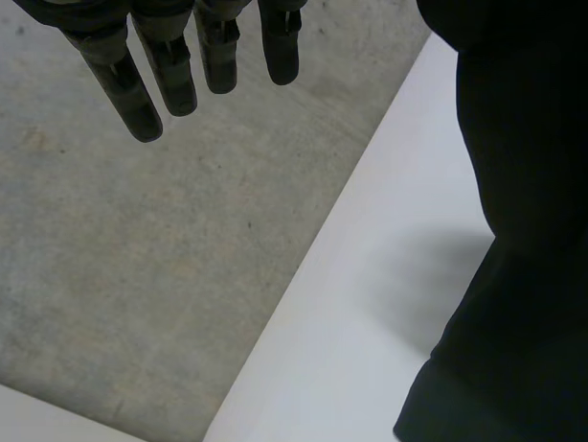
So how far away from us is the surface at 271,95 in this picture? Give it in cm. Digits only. 56.3
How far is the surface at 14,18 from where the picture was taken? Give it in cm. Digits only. 48.8
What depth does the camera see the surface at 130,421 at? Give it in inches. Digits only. 22.2
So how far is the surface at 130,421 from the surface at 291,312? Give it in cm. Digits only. 30.8
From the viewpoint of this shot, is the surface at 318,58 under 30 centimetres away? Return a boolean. False
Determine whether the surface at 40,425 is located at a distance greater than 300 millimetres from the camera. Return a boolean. True
